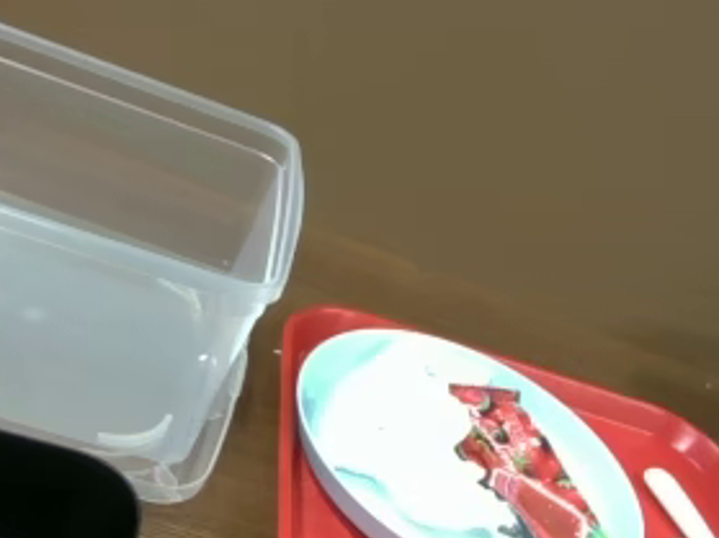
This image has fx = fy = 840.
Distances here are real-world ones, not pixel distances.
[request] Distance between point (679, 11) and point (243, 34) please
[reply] About 28.8 centimeters.
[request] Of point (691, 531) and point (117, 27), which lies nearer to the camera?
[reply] Point (691, 531).
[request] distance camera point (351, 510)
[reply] About 35.3 centimeters.
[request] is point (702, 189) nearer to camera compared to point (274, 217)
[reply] No.
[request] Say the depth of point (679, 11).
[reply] About 56.6 centimeters.
